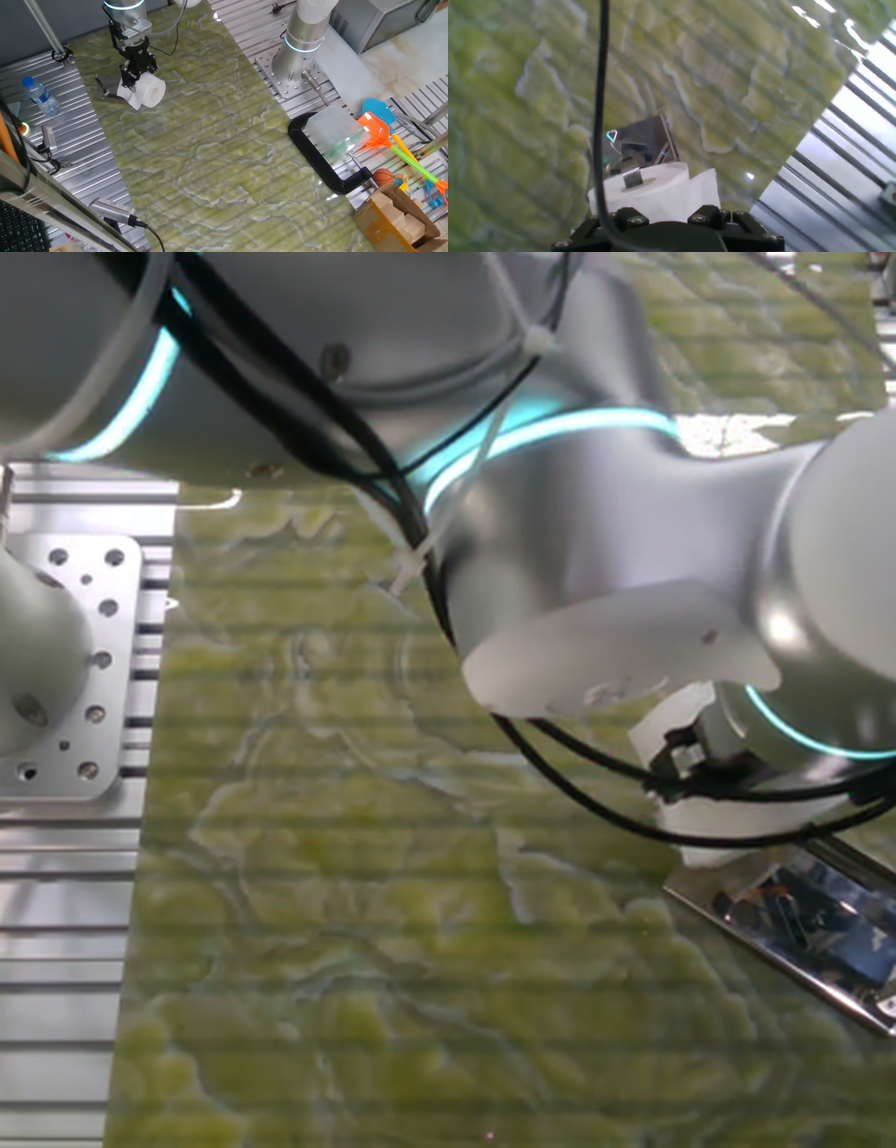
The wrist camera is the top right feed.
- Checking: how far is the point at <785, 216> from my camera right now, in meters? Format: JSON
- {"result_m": 0.412}
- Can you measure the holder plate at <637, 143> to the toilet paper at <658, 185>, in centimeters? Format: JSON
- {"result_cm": 12.5}
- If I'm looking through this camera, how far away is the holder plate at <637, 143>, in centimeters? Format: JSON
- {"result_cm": 39.4}
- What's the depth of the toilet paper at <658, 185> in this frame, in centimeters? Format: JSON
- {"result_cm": 27.7}
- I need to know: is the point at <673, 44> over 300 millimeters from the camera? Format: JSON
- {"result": true}
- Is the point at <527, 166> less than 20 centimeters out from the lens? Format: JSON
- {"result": false}
